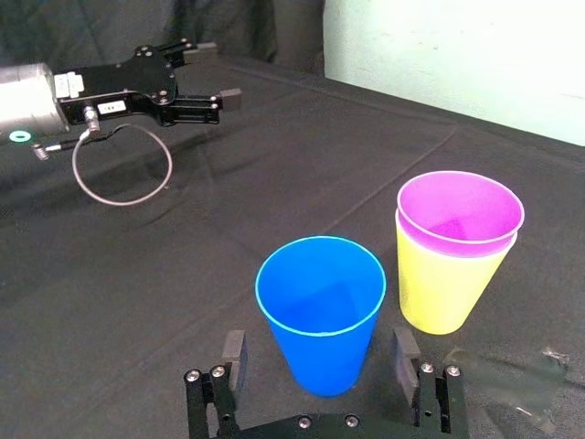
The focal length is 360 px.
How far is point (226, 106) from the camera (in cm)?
32.7
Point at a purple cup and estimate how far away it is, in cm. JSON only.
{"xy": [460, 214], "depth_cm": 22.7}
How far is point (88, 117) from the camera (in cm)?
29.4
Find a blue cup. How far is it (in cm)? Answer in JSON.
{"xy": [322, 283], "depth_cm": 22.1}
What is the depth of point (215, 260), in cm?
31.3
